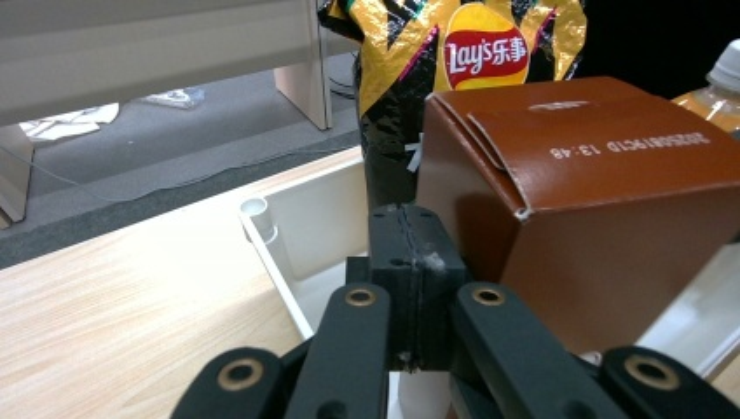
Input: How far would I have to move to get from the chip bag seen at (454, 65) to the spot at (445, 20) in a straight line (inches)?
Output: 0.9in
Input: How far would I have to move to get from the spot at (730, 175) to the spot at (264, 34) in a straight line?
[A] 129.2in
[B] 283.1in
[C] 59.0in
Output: C
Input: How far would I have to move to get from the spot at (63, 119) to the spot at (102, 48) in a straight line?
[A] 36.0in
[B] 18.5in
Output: A
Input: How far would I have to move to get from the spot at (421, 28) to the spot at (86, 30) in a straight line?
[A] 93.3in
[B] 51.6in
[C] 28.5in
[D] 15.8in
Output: B
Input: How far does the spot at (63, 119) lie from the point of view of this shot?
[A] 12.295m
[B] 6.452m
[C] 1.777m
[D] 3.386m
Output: C
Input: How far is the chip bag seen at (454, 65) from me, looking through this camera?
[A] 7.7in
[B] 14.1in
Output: A
